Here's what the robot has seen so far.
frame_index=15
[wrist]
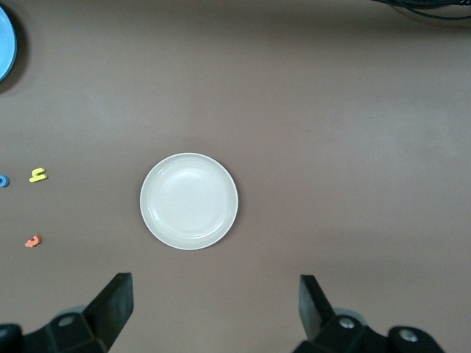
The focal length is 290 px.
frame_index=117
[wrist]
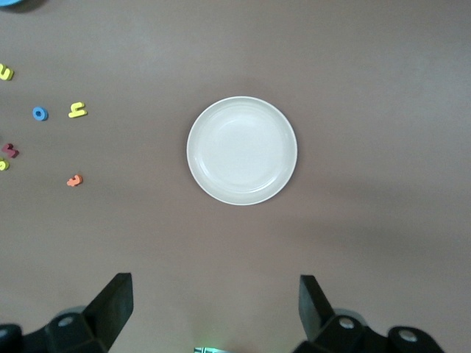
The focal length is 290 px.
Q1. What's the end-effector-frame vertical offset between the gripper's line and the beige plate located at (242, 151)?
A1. Up 0.066 metres

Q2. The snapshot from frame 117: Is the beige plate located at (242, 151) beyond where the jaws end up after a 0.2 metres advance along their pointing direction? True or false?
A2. True

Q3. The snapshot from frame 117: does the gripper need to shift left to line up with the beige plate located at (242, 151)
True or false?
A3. False

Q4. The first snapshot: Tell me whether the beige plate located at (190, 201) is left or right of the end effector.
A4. Left

